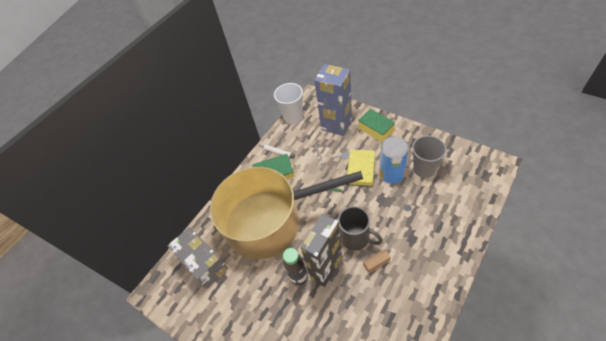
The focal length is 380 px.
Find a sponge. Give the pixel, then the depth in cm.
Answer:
[362,164], 102.4 cm

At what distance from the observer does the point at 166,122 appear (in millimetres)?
1267

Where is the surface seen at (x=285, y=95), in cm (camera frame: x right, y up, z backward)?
(-5.4, 22.7, -115.6)

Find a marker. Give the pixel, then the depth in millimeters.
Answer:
[277,151], 1104 millimeters

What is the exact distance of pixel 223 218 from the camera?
975 millimetres

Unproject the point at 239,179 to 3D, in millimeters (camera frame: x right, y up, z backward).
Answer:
(-163, -23, -970)

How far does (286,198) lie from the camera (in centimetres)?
101.8

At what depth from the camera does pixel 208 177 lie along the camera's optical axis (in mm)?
1581

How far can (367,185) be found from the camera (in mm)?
1002

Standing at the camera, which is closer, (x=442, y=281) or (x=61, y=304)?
(x=442, y=281)

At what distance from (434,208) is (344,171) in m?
0.253

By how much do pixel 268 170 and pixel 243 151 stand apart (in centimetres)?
80.7

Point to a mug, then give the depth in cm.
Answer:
(356, 224), 94.8 cm

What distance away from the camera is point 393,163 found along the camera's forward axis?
92.7cm

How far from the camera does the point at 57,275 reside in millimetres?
2032

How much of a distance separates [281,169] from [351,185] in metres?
0.196

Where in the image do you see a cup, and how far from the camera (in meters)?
[293, 108], 1.107 meters

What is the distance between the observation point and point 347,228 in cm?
94.5

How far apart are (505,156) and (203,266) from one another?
81.8 cm

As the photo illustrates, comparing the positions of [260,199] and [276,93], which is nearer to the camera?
[260,199]

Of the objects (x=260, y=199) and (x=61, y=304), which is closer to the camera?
(x=260, y=199)
